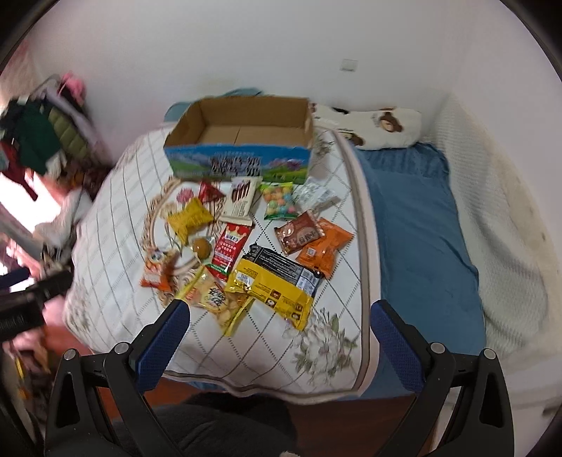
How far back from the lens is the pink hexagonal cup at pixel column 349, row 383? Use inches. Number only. no pink hexagonal cup visible
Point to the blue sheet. column 415, row 225
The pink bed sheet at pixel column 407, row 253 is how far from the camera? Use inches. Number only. not found
